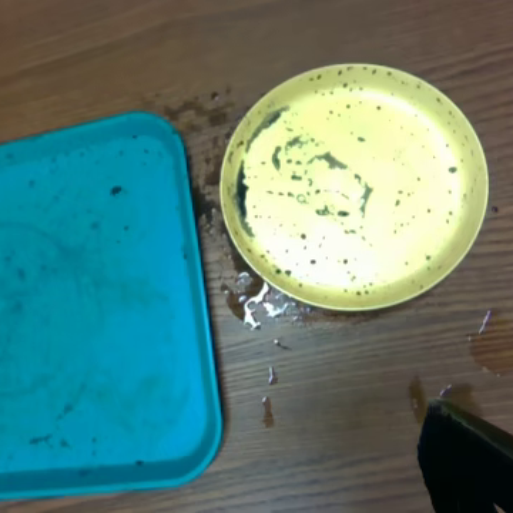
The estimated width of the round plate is 7.2 in.
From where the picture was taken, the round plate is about 13.6 in away.
